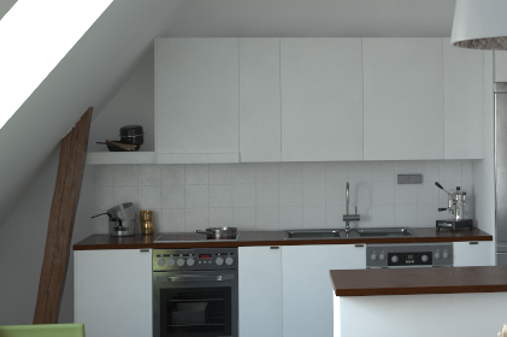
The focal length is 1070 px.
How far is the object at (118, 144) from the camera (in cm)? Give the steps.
Endpoints: (95, 145), (141, 145)
Physical size ≈ 33.9 cm
Size in pixels = 141 - 95 = 46 px
Distance from the camera = focal length × physical size / size in pixels = 1070 × 33.9 / 46 = 788.5 cm
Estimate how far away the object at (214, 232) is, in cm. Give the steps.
Endpoints: (195, 232), (237, 232)
Physical size ≈ 30.9 cm
Size in pixels = 237 - 195 = 42 px
Distance from the camera = focal length × physical size / size in pixels = 1070 × 30.9 / 42 = 787.2 cm
